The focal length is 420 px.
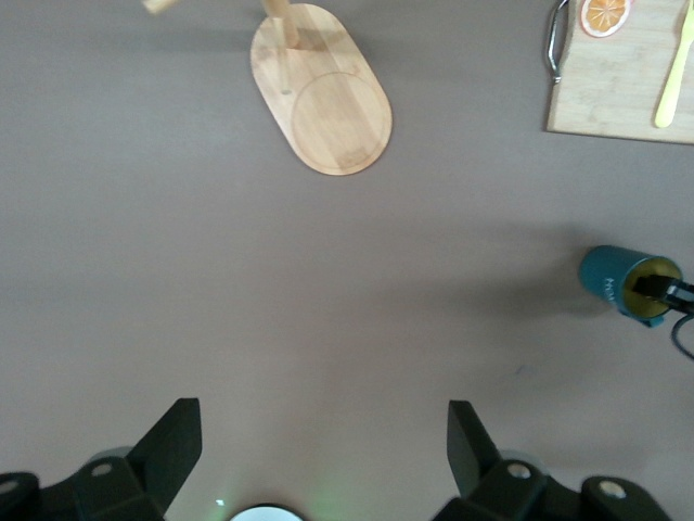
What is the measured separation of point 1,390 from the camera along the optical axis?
2.027ft

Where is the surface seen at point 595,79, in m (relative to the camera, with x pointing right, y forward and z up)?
(0.317, 0.537, 0.239)

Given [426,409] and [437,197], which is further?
[426,409]

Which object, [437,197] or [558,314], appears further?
[558,314]

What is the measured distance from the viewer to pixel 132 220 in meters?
0.570

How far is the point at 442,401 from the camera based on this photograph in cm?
65.0

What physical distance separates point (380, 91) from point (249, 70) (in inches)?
6.62

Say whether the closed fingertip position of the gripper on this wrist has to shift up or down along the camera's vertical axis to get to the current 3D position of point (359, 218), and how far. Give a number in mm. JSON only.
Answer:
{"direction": "up", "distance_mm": 126}

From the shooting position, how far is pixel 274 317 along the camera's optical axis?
60.9cm

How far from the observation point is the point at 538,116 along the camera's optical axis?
560 mm

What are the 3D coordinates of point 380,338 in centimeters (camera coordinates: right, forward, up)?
(4.4, 62.2, -10.8)

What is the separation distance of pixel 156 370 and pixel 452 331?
0.443 m

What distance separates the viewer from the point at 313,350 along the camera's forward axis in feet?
2.043

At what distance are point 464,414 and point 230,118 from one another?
20.19 inches

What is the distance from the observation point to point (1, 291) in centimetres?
58.5

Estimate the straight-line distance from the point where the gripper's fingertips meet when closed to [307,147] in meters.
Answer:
0.442

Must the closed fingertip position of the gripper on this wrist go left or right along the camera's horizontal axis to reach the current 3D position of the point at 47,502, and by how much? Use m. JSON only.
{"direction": "left", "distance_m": 0.063}

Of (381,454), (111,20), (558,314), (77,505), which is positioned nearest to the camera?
(77,505)

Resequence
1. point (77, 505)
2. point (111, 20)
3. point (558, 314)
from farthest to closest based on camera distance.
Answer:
point (558, 314) > point (111, 20) > point (77, 505)

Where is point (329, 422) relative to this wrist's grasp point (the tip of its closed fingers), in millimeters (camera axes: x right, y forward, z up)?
(-23, 487, -182)

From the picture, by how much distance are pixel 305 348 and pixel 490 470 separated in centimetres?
52.9

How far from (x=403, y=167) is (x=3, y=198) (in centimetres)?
53.7

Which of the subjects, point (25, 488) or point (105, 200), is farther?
point (105, 200)

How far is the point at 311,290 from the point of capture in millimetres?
602

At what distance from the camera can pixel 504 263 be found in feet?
1.983

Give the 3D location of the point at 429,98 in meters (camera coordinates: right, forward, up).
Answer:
(0.104, 0.550, 0.219)

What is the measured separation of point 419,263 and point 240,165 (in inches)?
11.01
